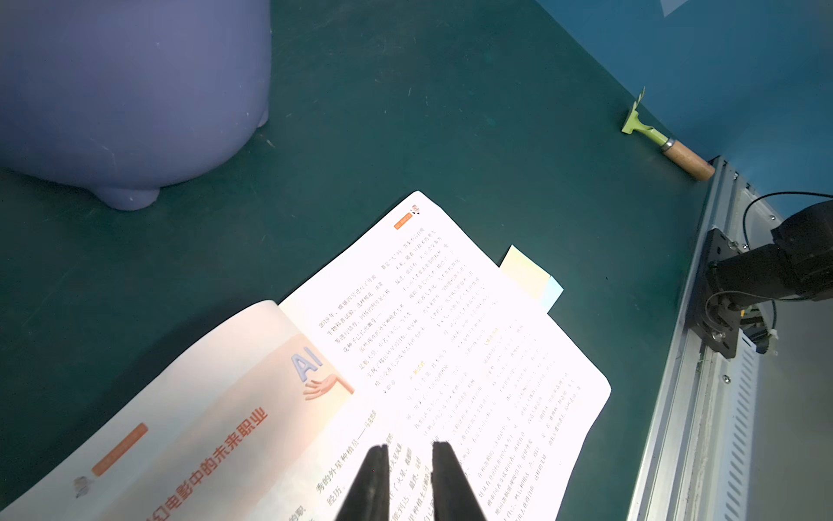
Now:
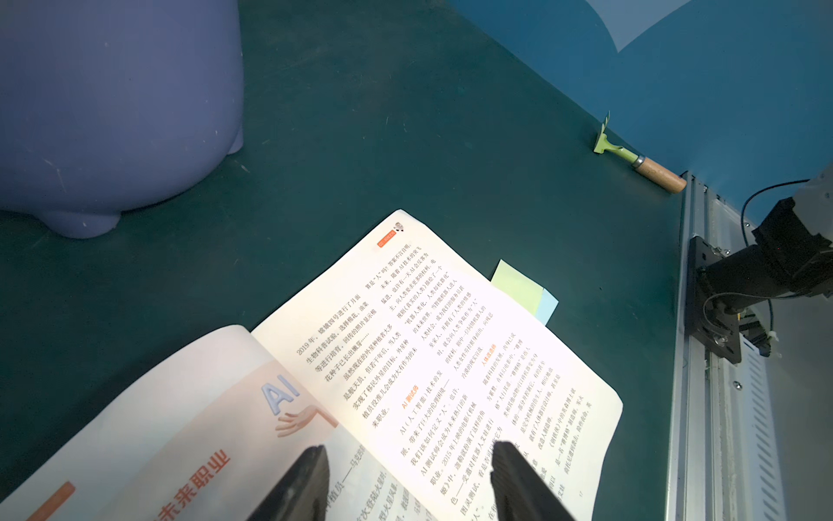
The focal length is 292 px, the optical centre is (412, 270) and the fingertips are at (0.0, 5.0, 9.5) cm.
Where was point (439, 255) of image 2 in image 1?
[452, 240]
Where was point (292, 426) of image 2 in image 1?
[317, 391]
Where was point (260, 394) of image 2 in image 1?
[290, 363]
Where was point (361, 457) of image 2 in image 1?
[373, 420]
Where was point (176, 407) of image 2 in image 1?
[222, 370]
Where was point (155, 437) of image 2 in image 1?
[208, 394]
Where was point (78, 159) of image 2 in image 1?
[130, 146]
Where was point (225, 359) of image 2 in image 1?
[261, 332]
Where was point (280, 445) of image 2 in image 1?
[307, 406]
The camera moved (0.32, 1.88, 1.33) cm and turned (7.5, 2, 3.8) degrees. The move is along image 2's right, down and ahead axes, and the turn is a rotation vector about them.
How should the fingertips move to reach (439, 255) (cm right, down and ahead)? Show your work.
Match in image 1: (452, 240)
Lens distortion: small
Without the rotation = (452, 240) rotated by (-7.5, -2, -3.8) degrees = (441, 276)
Shift in y = 276 - 255 = 21 px
Pixels from centre = 276 - 270 = 6 px
Depth = (focal length * move down - pixels from centre * move ahead) / shift = (292 * 1.88 - 6 * 1.33) / 21 = (548.96 - 7.98) / 21 = 540.98 / 21 = 25.8 cm
Right of the camera = (x - centre x) * depth / focal length = (439 - 412) * 25.8 / 292 = 2.4 cm
Down from the camera = (y - centre y) * depth / focal length = (255 - 270) * 25.8 / 292 = -1.3 cm
From the fingertips = (right, down, depth) - fingertips = (2.4, -1.3, 25.8) - (0.0, 5.0, 9.5) = (2.4, -6.3, 16.3) cm
Between the fingers? no
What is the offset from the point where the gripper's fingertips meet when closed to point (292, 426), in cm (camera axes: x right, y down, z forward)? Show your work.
Match in image 1: (317, 391)
Lens distortion: small
Without the rotation = (317, 391) rotated by (-7.5, -2, -3.8) degrees = (309, 448)
Shift in y = 448 - 426 = 22 px
Pixels from centre = 448 - 270 = 178 px
Depth = (focal length * move down - pixels from centre * move ahead) / shift = (292 * 1.88 - 178 * 1.33) / 22 = (548.96 - 236.74) / 22 = 312.22 / 22 = 14.2 cm
Right of the camera: about -5.8 cm
Down from the camera: about 7.0 cm
From the fingertips = (right, down, depth) - fingertips = (-5.8, 7.0, 14.2) - (0.0, 5.0, 9.5) = (-5.8, 2.0, 4.7) cm
Between the fingers? no
